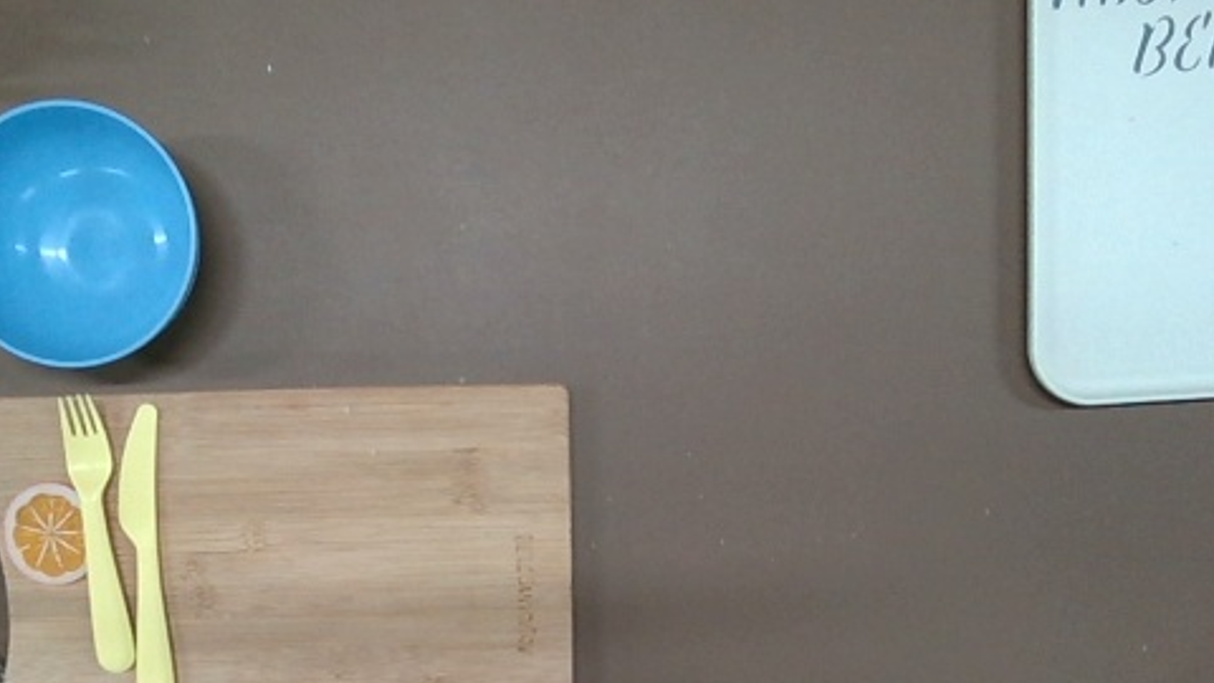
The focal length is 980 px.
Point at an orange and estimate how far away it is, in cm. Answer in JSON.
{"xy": [44, 545], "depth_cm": 55.8}
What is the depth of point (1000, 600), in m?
0.571
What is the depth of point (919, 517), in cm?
56.6
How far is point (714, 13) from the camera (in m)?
0.538
